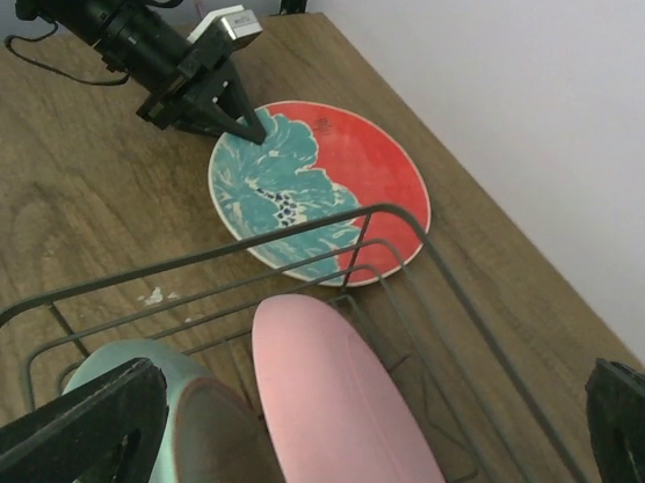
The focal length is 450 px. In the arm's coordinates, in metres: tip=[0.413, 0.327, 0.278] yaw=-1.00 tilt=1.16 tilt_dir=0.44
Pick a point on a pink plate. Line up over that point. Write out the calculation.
Pink plate: at (349, 441)
Going straight down, the gripper lands at: (305, 471)
Gap right in the image ≈ 0.016 m
Gap up in the image ≈ 0.012 m
Image right, in the arm's axes = (cos(yaw), sin(yaw)) = (cos(-1.00), sin(-1.00)) = (0.540, -0.841)
Image up, in the arm's axes = (-sin(yaw), cos(yaw)) = (0.841, 0.540)
Move = gap right * image right + gap up * image up = 0.016 * (0.540, -0.841) + 0.012 * (0.841, 0.540) = (0.019, -0.007) m
New position = tip + move = (0.413, 0.327) + (0.019, -0.007) = (0.432, 0.320) m
Length of the move = sqrt(0.019^2 + (-0.007)^2) = 0.02025 m
Lined up already (within 0.02 m)? 0.02025 >= 0.02, so no
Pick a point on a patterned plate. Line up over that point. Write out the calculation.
Patterned plate: at (326, 161)
Going straight down, the gripper lands at: (305, 471)
Gap right in the image ≈ 0.017 m
Gap up in the image ≈ 0.326 m
Image right, in the arm's axes = (cos(yaw), sin(yaw)) = (cos(-1.00), sin(-1.00)) = (0.540, -0.841)
Image up, in the arm's axes = (-sin(yaw), cos(yaw)) = (0.841, 0.540)
Move = gap right * image right + gap up * image up = 0.017 * (0.540, -0.841) + 0.326 * (0.841, 0.540) = (0.283, 0.162) m
New position = tip + move = (0.413, 0.327) + (0.283, 0.162) = (0.696, 0.489) m
Length of the move = sqrt(0.283^2 + 0.162^2) = 0.326 m
Lined up already (within 0.02 m)? 0.326 >= 0.02, so no
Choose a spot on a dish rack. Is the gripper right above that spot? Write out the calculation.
Dish rack: at (411, 331)
Going straight down, the gripper lands at: (305, 471)
Gap right in the image ≈ 0.110 m
Gap up in the image ≈ 0.151 m
Image right, in the arm's axes = (cos(yaw), sin(yaw)) = (cos(-1.00), sin(-1.00)) = (0.540, -0.841)
Image up, in the arm's axes = (-sin(yaw), cos(yaw)) = (0.841, 0.540)
Move = gap right * image right + gap up * image up = 0.110 * (0.540, -0.841) + 0.151 * (0.841, 0.540) = (0.186, -0.011) m
New position = tip + move = (0.413, 0.327) + (0.186, -0.011) = (0.599, 0.316) m
Length of the move = sqrt(0.186^2 + (-0.011)^2) = 0.186 m
Lined up (within 0.02 m)? 0.186 >= 0.02, so no
